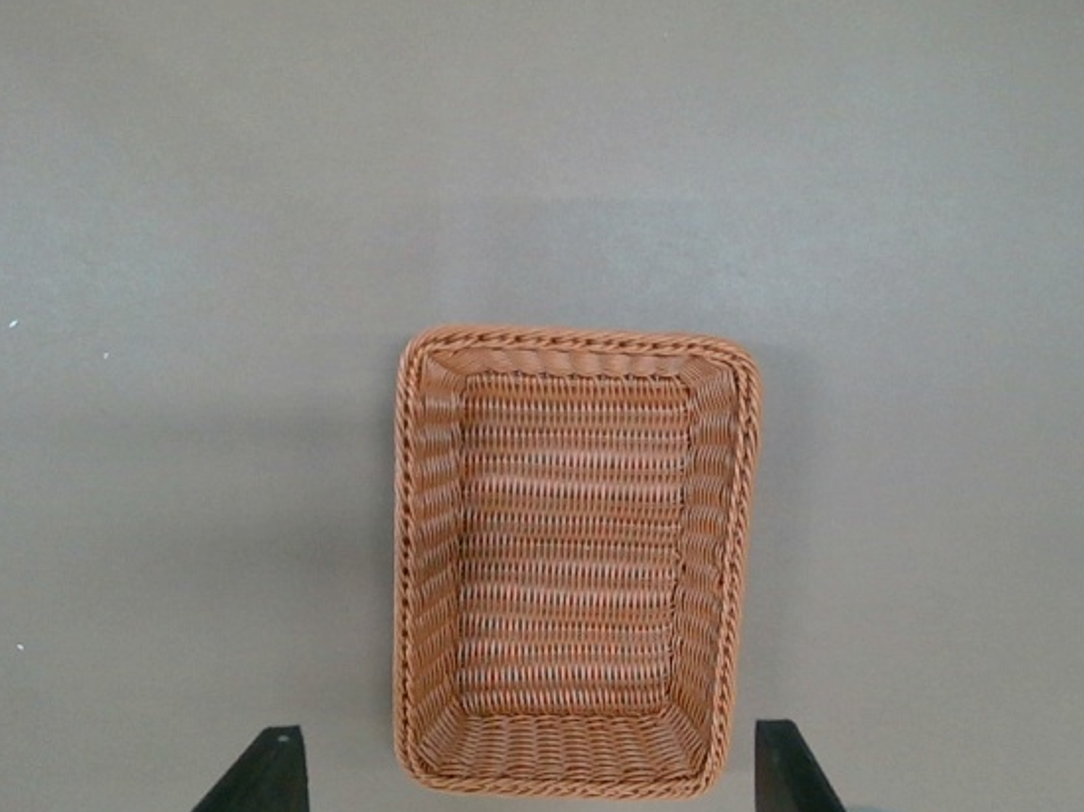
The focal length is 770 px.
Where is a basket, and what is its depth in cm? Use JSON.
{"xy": [574, 479], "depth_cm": 58.1}
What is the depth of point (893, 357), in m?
0.568
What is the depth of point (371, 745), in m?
0.620
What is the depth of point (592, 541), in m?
0.589
